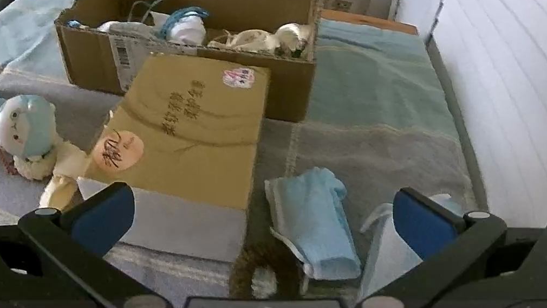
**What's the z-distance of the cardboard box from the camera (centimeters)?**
32.2 centimetres

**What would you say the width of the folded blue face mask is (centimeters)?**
4.5 centimetres

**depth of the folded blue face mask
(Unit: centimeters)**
22.2 centimetres

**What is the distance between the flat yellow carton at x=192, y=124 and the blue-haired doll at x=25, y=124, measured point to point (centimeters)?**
12.1 centimetres

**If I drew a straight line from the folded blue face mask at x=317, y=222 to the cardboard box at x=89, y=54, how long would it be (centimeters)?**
23.2 centimetres

